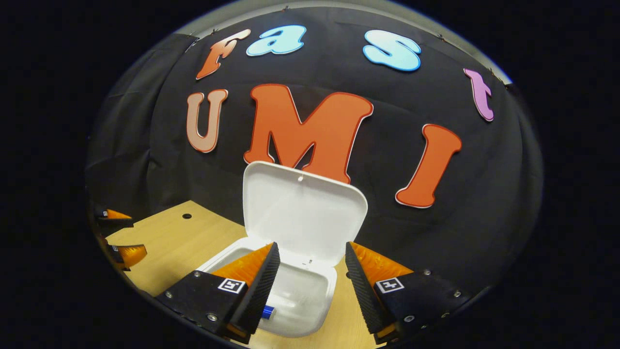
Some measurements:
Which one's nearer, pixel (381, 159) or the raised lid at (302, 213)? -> The raised lid at (302, 213)
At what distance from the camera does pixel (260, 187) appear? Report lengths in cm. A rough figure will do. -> Approx. 23 centimeters
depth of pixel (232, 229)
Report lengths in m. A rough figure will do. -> Approx. 0.61 meters
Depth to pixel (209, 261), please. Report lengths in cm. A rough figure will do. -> Approx. 19 centimeters
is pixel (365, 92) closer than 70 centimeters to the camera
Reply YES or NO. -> YES
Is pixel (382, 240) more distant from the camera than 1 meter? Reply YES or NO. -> NO
